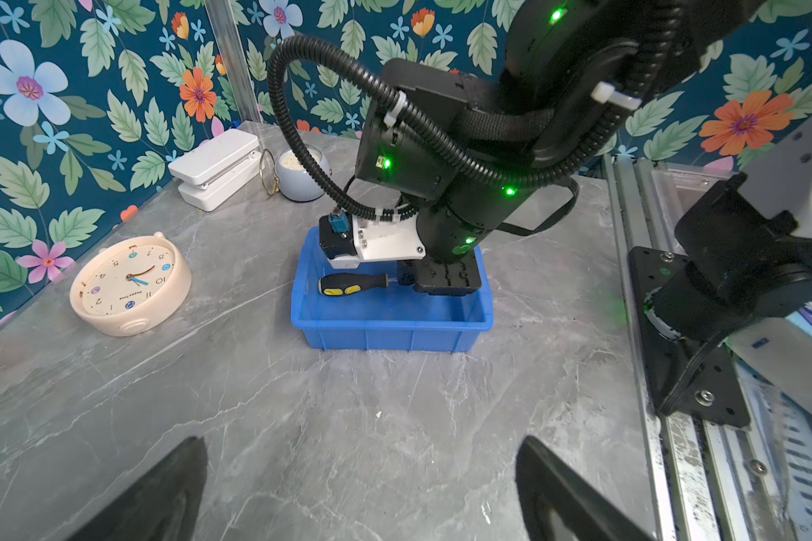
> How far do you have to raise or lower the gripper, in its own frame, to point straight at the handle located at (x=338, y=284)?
down: 9.1 cm
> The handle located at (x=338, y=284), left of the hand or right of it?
left
